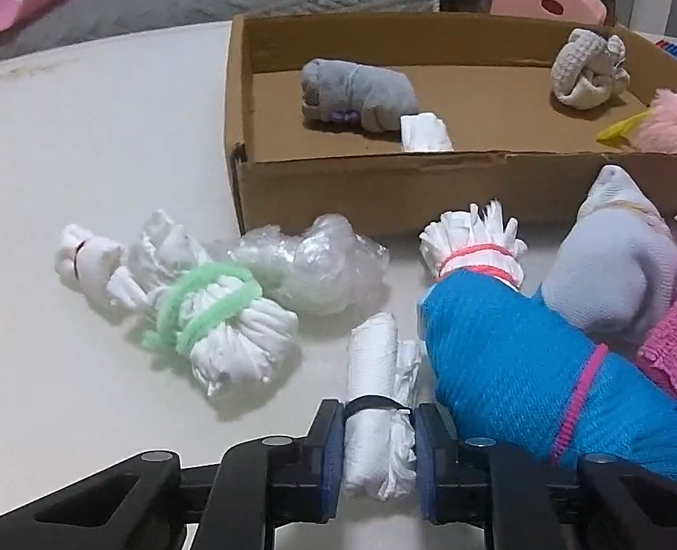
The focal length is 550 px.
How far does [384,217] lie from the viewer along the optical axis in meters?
0.227

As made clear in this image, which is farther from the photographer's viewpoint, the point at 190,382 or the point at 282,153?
the point at 282,153

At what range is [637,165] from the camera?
22.6 centimetres

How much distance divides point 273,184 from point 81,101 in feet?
0.863

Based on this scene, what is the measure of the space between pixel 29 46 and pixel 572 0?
3.446 ft

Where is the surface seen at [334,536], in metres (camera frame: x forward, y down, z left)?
(0.146, 0.074, 0.002)

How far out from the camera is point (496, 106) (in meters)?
0.352

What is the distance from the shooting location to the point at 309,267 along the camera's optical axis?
0.647 ft

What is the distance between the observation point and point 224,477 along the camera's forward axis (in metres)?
0.088

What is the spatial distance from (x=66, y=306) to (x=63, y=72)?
0.326 metres

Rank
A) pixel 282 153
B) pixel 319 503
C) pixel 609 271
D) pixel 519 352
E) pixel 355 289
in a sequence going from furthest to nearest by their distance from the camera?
pixel 282 153 > pixel 355 289 > pixel 609 271 > pixel 519 352 > pixel 319 503

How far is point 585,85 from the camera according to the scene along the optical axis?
32.7cm

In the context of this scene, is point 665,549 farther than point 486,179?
No

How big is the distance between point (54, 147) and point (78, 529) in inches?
12.62

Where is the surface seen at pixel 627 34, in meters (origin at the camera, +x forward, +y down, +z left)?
(0.383, -0.202, -0.234)

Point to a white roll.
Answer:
(381, 419)

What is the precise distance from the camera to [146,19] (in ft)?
3.332

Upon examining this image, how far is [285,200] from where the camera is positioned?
21.7 cm
